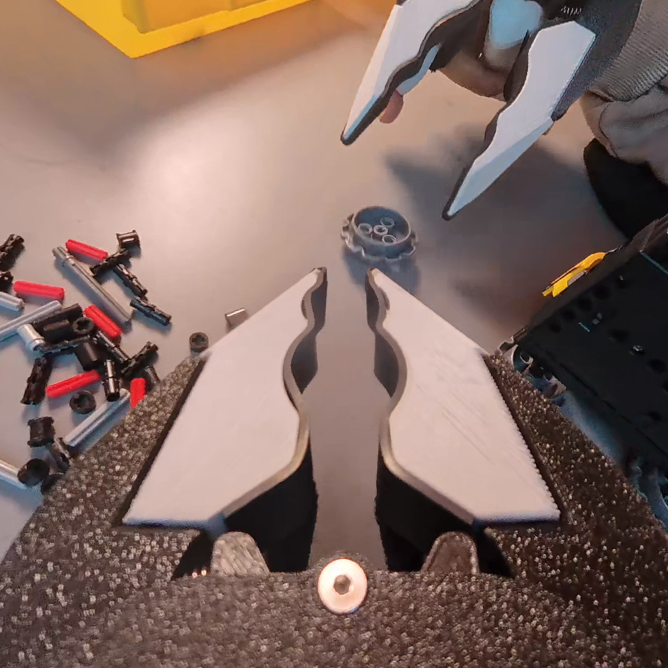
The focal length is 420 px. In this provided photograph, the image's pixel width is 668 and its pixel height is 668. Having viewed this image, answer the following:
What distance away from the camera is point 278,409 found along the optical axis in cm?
8.3

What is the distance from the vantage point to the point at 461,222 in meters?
0.254

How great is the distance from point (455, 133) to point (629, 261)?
20.8cm

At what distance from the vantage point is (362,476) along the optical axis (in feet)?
0.552

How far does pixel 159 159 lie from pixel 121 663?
21.9cm

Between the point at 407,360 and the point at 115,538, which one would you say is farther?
the point at 407,360

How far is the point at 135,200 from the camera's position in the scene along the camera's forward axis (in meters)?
0.201

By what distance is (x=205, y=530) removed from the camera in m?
0.065

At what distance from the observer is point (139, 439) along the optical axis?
0.257 ft

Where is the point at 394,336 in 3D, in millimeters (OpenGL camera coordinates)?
(15, -1, -103)

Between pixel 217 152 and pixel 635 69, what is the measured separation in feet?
0.824

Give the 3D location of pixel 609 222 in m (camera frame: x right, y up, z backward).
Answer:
(0.203, 0.082, -0.295)

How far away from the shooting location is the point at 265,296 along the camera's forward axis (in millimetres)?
195

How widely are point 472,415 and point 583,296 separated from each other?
9.4 cm

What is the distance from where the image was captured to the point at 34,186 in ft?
0.625

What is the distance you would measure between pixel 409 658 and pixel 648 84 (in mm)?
326

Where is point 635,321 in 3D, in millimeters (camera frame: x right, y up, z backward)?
(102, 4, -136)

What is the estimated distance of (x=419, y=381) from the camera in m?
0.089

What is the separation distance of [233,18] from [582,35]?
0.217 m
